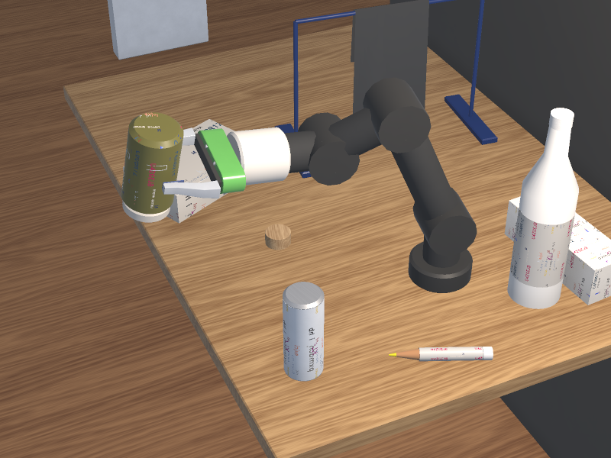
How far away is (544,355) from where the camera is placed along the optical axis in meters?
1.493

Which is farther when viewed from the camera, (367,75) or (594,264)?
(367,75)

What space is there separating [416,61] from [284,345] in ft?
2.104

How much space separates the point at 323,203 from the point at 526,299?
0.384m

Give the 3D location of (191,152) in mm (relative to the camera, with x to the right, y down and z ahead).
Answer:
(-187, -126, 1801)

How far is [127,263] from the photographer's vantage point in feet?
8.777

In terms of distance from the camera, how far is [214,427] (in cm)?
224.5

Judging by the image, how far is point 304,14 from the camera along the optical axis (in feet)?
12.374

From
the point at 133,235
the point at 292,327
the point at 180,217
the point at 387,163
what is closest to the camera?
the point at 292,327

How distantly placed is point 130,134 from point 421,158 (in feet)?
1.272

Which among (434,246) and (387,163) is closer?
(434,246)

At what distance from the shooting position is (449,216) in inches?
59.85

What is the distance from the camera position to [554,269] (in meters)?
1.528

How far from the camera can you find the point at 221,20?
147.05 inches

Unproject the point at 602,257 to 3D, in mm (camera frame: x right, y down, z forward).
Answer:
(421, 41, 1558)

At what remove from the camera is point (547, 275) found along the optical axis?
5.030ft

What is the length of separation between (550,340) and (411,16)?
60.2cm
